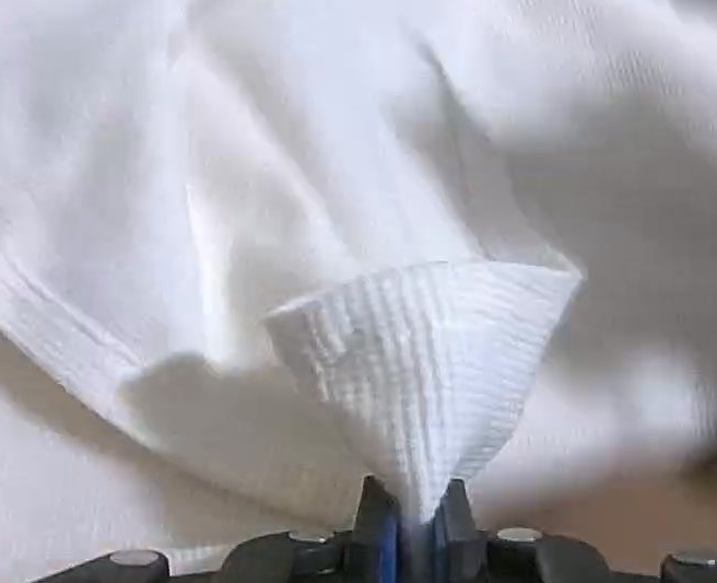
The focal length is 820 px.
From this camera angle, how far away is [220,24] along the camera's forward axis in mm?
271

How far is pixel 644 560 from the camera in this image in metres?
0.240

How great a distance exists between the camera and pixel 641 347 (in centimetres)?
25.9

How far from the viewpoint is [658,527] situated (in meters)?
0.247

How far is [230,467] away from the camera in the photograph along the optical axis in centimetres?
20.5

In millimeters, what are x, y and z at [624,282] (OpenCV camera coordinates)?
(92, -4, 271)

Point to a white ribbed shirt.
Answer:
(47,114)

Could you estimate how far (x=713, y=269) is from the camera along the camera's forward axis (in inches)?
11.20

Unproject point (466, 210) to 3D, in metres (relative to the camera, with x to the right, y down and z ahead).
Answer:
(0.035, -0.027, 0.264)

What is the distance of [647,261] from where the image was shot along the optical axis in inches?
10.97

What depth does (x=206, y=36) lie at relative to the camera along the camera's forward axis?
0.267 metres
